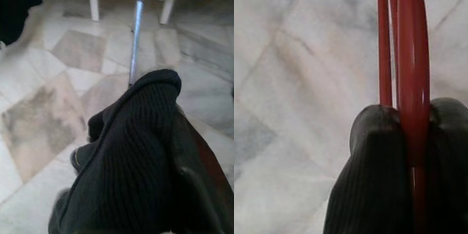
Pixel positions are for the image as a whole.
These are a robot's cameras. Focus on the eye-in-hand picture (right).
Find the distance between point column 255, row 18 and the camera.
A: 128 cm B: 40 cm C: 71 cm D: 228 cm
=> C
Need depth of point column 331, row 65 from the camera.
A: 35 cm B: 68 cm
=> B
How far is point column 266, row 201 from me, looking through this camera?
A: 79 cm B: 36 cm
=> A
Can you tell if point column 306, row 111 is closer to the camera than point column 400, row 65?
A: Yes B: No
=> B
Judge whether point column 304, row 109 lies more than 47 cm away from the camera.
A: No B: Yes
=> B
